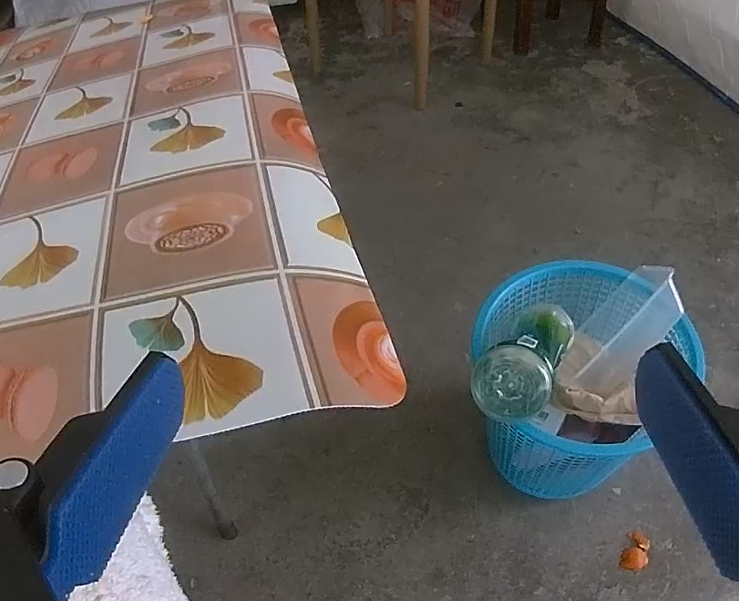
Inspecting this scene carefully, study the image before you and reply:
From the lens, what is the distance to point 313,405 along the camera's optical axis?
227 mm

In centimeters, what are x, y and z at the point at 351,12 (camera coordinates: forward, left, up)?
(171.7, 7.2, 96.6)

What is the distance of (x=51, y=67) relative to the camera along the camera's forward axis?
486 millimetres

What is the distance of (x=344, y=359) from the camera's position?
248 mm

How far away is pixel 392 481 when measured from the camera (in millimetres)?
698

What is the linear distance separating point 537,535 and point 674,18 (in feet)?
4.98

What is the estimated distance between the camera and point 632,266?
90.7 centimetres

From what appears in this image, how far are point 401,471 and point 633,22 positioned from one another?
5.351 feet

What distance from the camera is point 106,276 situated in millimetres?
276

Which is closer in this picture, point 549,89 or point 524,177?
point 524,177

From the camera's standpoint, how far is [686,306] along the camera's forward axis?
83.7 cm

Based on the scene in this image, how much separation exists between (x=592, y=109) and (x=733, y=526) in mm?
1381

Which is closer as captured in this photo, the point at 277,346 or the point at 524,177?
the point at 277,346

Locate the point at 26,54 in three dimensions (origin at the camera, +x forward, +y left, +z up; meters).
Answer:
(0.524, 0.413, 0.267)

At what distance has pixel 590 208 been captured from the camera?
101.5cm

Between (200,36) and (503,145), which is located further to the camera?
(503,145)

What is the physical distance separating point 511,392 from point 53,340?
0.38 m
